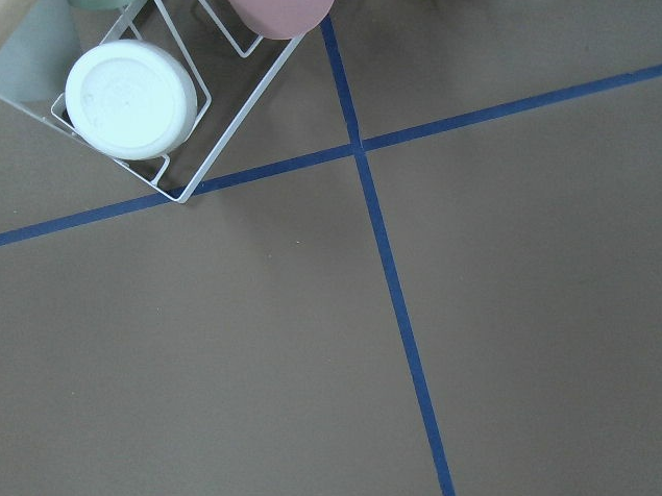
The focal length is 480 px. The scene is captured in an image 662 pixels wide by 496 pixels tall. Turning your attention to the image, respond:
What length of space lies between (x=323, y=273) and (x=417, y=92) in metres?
0.169

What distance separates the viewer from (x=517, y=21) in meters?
0.402

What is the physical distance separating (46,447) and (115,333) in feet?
0.358

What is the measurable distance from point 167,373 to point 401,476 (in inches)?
8.18

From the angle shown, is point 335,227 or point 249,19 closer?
point 249,19

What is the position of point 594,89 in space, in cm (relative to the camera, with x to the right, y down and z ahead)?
(21.7, -13.1, 39.9)

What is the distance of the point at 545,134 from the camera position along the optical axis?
0.398 m

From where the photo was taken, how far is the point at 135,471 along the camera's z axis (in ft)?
1.291

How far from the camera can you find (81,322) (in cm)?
39.9

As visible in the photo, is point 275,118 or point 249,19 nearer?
point 249,19

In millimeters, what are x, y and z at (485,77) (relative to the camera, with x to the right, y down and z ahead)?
(127, -141, 401)

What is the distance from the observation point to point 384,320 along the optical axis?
1.296ft

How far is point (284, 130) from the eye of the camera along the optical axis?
15.84 inches

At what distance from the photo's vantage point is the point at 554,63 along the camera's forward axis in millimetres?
400

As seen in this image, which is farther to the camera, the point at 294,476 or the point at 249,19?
the point at 294,476

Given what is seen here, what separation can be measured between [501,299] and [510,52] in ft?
0.669

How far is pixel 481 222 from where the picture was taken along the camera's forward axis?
1.301 ft

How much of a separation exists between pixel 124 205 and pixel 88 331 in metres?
0.108

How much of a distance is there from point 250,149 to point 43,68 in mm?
155

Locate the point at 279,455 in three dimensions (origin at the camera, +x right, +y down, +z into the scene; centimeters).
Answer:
(-4.1, 16.9, 39.2)

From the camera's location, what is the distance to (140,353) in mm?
397
